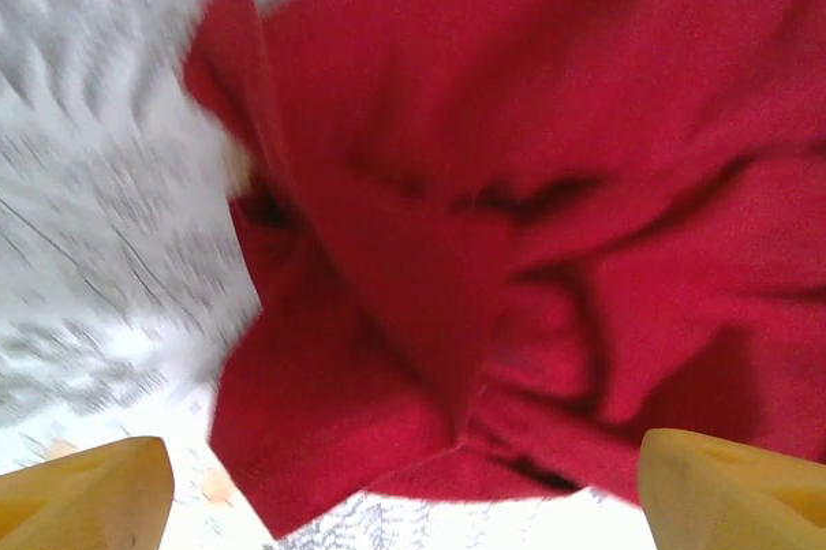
the red cloth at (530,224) offset left or right of the fingertips:
right 45 millimetres
the red cloth axial distance ahead of gripper:
103 millimetres
